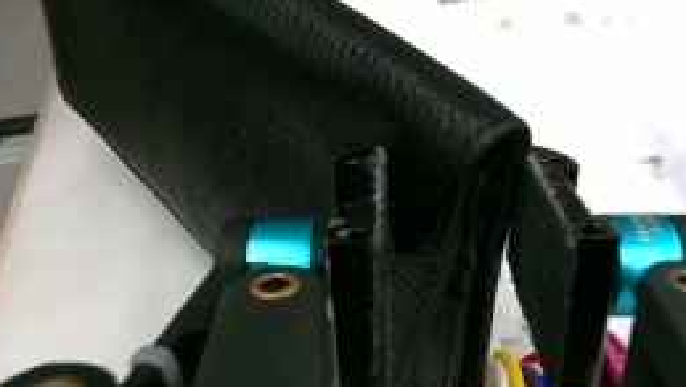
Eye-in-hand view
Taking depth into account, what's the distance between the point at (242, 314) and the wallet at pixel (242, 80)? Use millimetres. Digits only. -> 85
